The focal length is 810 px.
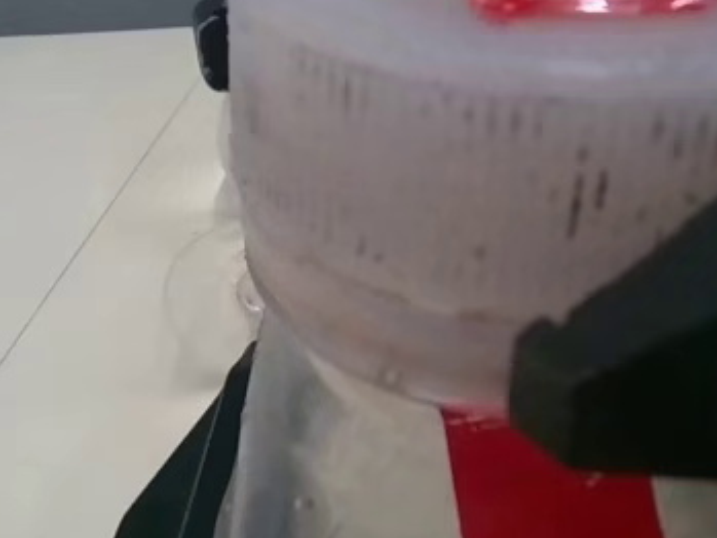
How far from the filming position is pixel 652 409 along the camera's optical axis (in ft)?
0.175

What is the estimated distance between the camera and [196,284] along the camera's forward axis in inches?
12.70

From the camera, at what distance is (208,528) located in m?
0.065

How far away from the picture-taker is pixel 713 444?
5.4 cm

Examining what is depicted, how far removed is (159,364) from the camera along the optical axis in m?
0.291

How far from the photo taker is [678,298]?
0.052 metres

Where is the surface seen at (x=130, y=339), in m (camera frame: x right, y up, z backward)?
(-0.083, -0.026, -0.303)

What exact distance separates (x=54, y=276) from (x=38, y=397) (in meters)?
0.070

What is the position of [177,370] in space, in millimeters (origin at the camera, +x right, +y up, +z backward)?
(-62, -36, -287)

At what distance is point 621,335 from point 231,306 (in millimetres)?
265

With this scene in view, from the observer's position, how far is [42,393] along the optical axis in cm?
28.6

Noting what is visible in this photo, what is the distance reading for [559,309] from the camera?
0.062 metres

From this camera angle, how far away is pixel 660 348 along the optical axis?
51mm

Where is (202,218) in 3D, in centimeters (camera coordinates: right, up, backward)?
(-6.8, 2.2, -36.2)
